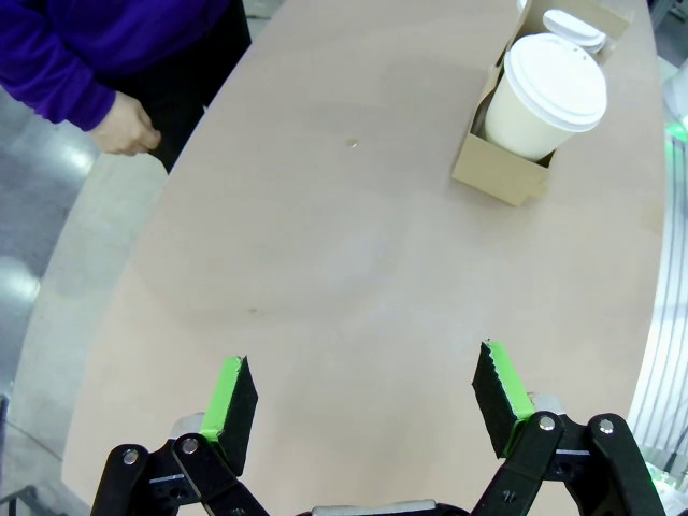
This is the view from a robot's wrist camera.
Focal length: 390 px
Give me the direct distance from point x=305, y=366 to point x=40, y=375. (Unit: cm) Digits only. 177.3
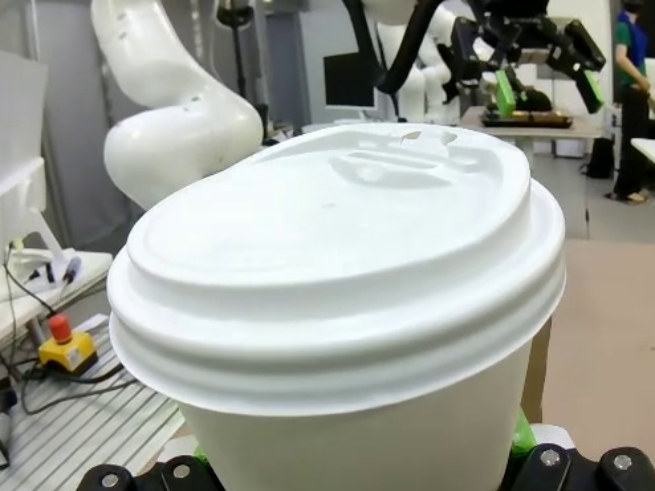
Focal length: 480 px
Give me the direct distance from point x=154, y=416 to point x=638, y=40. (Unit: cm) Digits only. 419.4
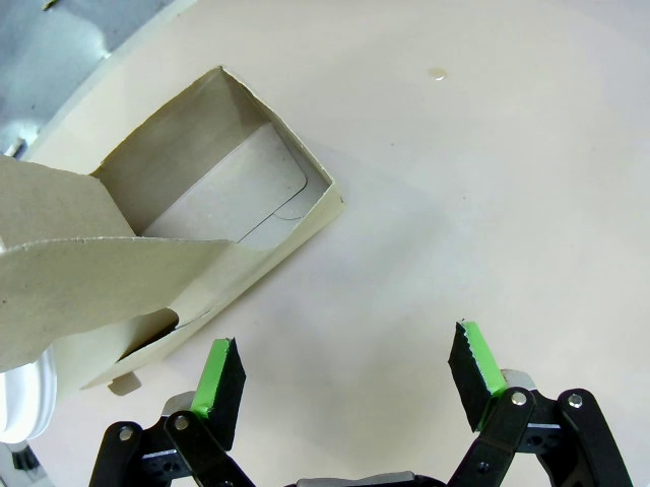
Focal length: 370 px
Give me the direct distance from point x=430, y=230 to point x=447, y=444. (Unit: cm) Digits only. 15.1
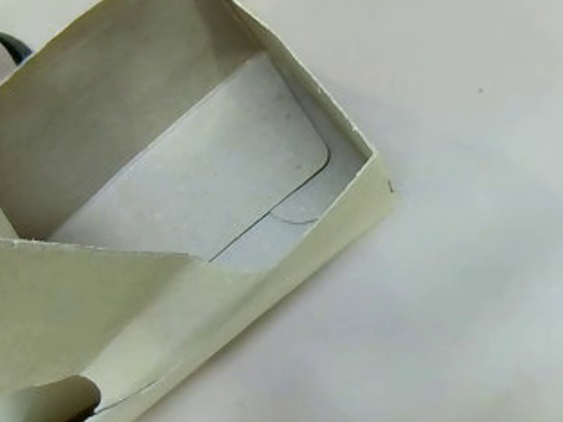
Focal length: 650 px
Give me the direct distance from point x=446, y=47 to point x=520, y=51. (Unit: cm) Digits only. 2.9
